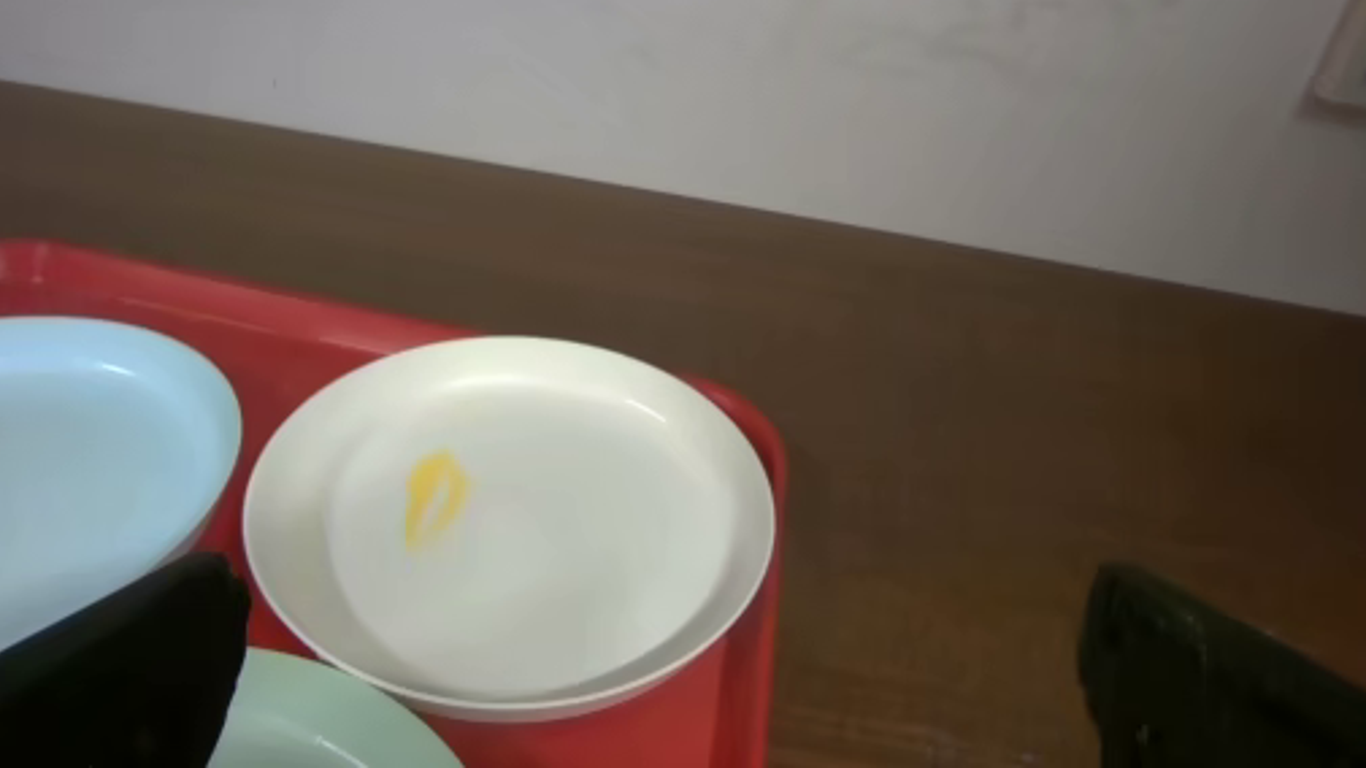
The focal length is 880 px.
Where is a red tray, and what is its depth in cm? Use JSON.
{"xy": [282, 339], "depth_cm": 41.3}
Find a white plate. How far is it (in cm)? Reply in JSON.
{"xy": [561, 590], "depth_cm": 30.5}
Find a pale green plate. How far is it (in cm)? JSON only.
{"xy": [315, 717], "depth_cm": 24.3}
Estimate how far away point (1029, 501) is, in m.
0.389
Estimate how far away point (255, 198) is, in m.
0.543
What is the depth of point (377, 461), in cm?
34.5
